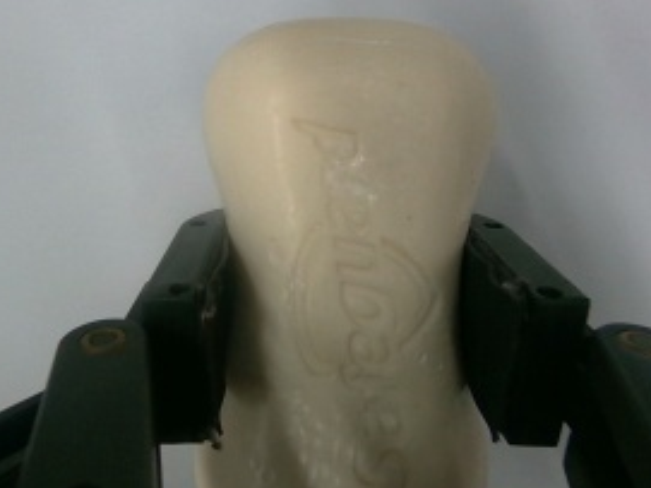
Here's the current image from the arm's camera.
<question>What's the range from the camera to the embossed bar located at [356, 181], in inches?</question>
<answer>Its depth is about 2.7in.</answer>
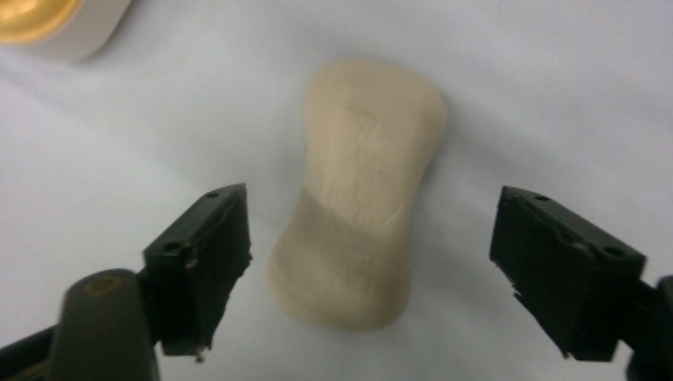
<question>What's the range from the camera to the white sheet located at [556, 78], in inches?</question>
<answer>Its depth is about 5.7in.</answer>
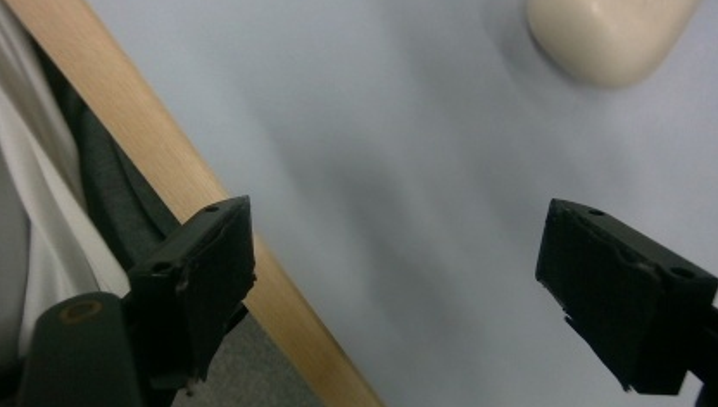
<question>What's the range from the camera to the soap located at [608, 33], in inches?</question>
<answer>Its depth is about 4.5in.</answer>
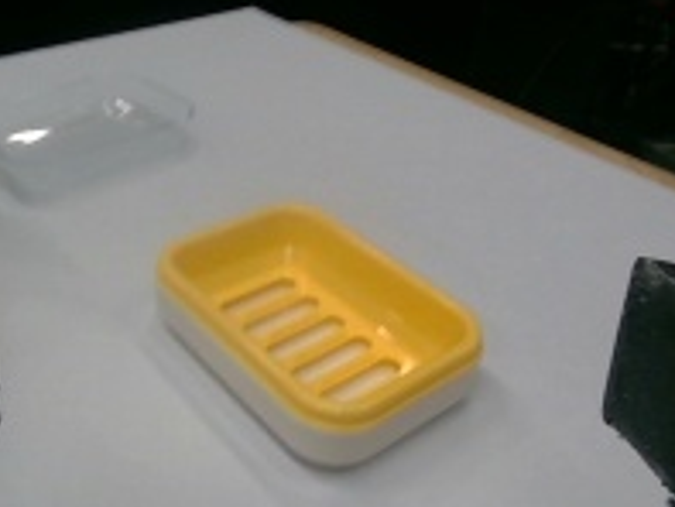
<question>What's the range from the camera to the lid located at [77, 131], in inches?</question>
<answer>Its depth is about 19.4in.</answer>
